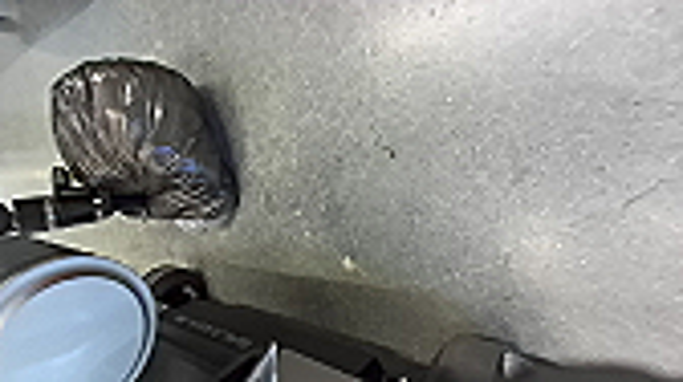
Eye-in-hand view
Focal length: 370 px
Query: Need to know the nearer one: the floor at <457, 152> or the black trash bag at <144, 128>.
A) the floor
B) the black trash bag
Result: A
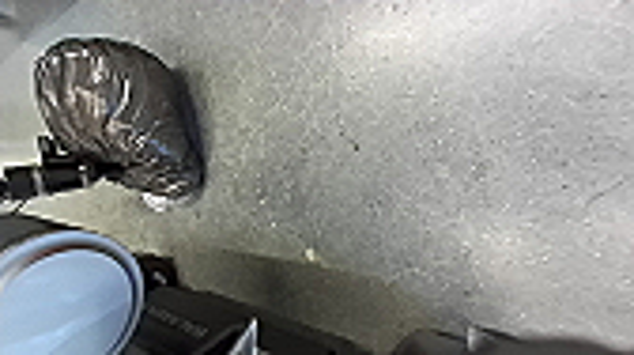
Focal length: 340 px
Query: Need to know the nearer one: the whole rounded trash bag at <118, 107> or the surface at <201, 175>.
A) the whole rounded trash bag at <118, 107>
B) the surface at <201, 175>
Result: A
